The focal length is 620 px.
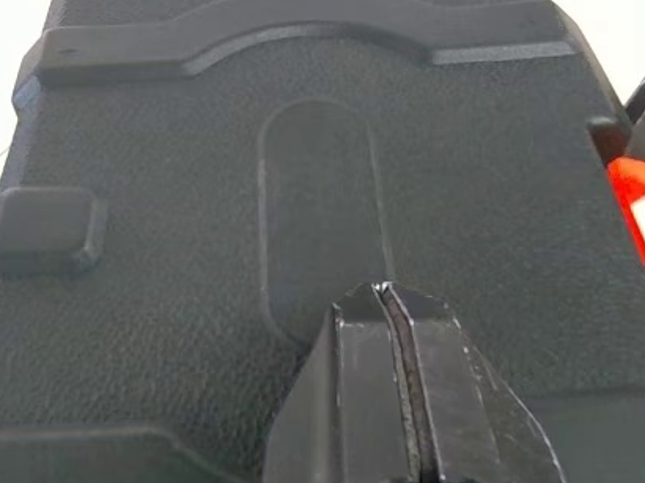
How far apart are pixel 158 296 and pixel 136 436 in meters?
0.024

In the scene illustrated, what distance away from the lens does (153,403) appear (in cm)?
9.1

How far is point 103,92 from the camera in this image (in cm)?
12.9

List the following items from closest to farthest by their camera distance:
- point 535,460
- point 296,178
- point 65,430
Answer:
point 535,460 → point 65,430 → point 296,178

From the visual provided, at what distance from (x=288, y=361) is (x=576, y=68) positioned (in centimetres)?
8.5

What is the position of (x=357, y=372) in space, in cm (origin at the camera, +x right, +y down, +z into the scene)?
(0.4, 1.4, 6.5)

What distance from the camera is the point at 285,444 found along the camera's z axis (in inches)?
2.43

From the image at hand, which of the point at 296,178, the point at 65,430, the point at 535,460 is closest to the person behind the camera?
the point at 535,460

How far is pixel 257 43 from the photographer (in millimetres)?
137

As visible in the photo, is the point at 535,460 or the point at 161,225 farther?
the point at 161,225

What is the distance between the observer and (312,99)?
12.7cm

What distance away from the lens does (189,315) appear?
10.1cm

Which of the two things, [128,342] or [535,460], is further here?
[128,342]

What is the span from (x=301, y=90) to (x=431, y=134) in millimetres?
28

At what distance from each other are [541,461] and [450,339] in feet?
0.057

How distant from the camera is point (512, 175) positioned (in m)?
0.114

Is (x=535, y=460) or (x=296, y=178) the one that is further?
(x=296, y=178)

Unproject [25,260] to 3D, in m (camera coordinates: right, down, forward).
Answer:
(-0.049, 0.003, 0.104)

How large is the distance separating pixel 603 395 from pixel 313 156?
6.5 centimetres

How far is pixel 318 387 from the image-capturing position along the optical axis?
6.5cm

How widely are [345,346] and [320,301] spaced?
0.033 metres

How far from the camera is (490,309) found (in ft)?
0.324

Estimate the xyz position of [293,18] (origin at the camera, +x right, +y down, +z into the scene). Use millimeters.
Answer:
(-6, -49, 139)
